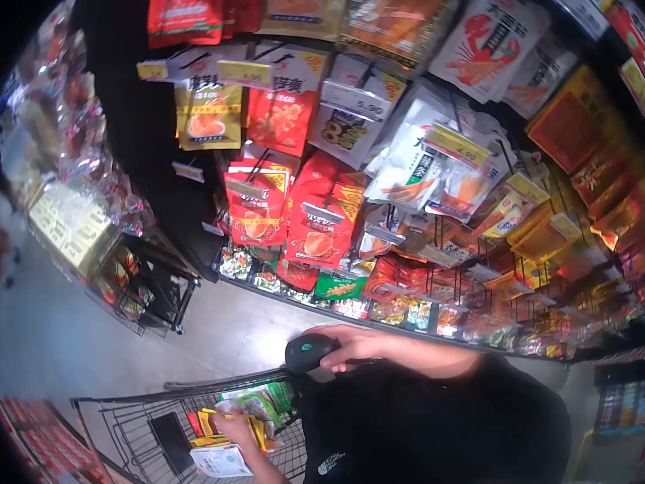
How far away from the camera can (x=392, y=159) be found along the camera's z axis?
18.02 inches

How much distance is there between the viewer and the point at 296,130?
0.528 metres

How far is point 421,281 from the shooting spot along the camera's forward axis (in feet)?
3.271

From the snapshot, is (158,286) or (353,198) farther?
(158,286)

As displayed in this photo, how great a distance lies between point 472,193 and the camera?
1.731 ft

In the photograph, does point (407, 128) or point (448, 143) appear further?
point (407, 128)

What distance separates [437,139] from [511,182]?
0.149m

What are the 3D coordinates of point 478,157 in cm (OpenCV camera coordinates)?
(22.6, -12.9, 30.0)

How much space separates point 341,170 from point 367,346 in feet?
1.471

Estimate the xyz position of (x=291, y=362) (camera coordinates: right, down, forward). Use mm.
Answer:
(-59, 210, 397)

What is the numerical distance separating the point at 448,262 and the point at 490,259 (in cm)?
51.0

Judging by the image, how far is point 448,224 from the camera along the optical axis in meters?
0.674

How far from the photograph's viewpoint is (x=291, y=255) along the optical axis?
0.760 metres

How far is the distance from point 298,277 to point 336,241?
1.228 ft

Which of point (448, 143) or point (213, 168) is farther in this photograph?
point (213, 168)

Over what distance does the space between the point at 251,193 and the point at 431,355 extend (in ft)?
1.650

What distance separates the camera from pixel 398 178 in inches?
18.45

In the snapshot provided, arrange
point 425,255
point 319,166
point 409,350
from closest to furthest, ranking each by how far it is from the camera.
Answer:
point 409,350
point 425,255
point 319,166

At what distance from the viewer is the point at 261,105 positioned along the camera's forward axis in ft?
1.589

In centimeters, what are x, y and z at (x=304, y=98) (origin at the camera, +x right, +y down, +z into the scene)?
(-4.5, -30.8, 47.1)

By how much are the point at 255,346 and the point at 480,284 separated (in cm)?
124.6

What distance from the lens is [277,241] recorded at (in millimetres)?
766

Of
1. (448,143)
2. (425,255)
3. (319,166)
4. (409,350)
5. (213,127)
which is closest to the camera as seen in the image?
(448,143)
